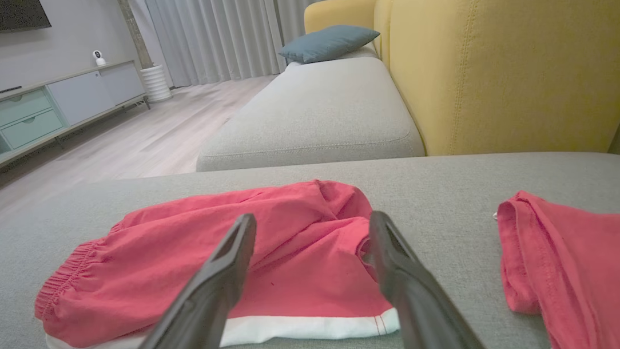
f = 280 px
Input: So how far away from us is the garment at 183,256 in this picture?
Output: 22.4 cm.
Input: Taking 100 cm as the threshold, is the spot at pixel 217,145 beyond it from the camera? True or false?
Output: False.
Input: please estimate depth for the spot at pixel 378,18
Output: 182.6 cm.
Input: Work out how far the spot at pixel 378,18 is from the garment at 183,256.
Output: 198.2 cm.
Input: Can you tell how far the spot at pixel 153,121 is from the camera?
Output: 252.1 cm.
